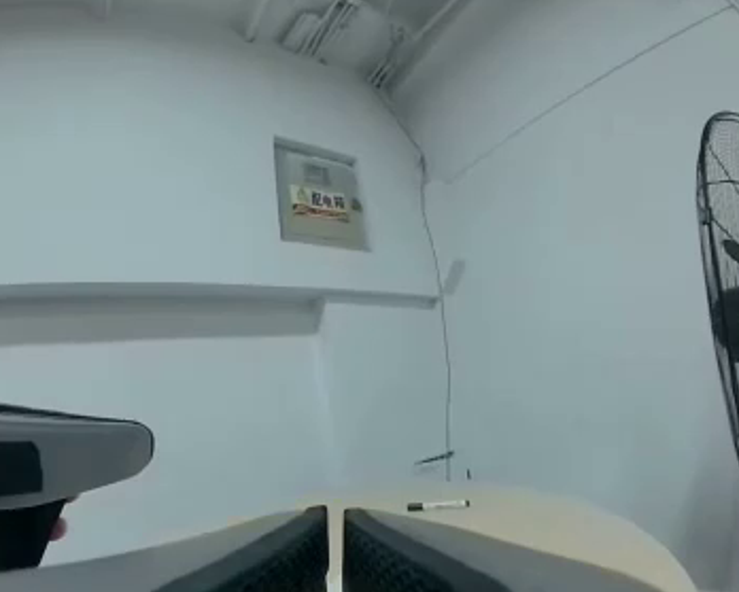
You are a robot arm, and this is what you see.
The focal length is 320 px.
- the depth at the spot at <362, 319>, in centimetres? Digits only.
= 149.9
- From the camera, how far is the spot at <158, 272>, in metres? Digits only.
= 0.972
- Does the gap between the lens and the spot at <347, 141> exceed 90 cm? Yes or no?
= Yes
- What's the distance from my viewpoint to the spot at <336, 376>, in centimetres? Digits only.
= 135.4
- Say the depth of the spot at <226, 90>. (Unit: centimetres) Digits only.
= 140.4
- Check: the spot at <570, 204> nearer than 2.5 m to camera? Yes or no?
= Yes
